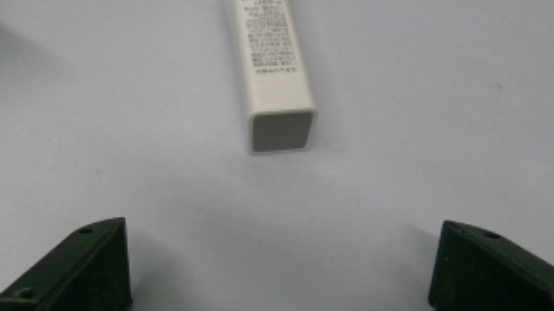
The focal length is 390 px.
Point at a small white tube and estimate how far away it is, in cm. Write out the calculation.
Position in the image: (280, 105)
Endpoints: (242, 77), (303, 67)
Apparent span = √((303 − 242)² + (77 − 67)²) = 62 px
Real span ≈ 1.8 cm
Depth = focal length × real span / apparent span = 390 × 1.8 / 62 = 11.3 cm
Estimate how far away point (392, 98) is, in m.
0.13
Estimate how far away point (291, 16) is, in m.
0.12
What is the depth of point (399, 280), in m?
0.10
